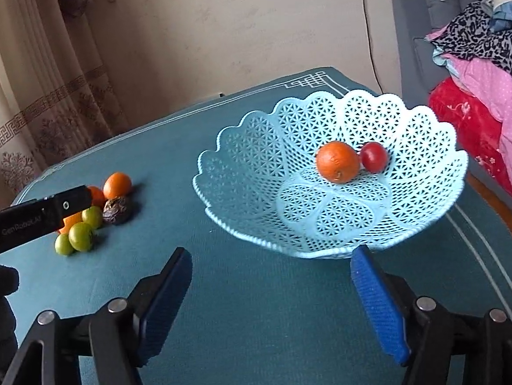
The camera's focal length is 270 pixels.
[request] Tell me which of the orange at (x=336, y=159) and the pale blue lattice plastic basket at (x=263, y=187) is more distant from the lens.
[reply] The pale blue lattice plastic basket
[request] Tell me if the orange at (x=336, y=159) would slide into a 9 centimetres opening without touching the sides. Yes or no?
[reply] Yes
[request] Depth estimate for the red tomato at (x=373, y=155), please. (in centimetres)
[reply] About 23.5 centimetres
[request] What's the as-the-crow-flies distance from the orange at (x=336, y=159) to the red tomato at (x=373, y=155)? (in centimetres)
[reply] About 4.1 centimetres
